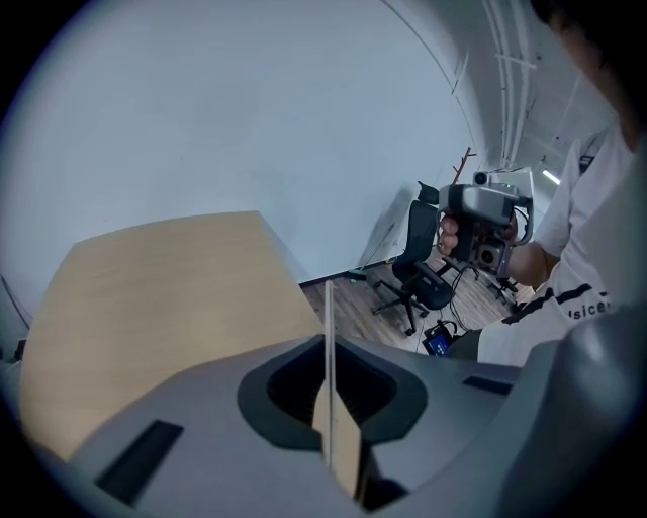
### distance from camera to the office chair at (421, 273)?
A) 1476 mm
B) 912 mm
B

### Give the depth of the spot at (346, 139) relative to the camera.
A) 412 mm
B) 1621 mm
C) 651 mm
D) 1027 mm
C

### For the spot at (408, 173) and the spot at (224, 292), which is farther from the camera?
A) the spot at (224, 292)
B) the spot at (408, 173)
B

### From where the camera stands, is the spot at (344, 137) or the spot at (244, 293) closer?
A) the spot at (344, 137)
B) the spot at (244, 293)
B

